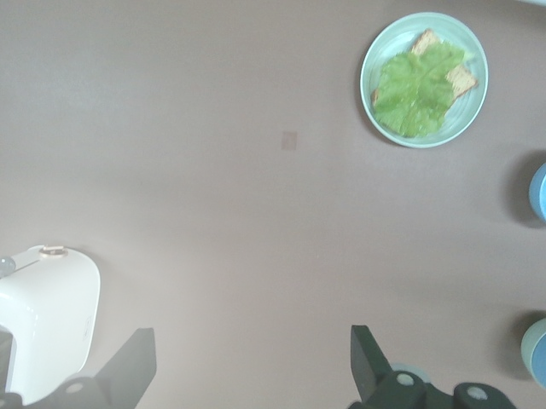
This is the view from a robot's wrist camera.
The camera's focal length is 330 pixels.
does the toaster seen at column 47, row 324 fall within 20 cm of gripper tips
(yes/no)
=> no
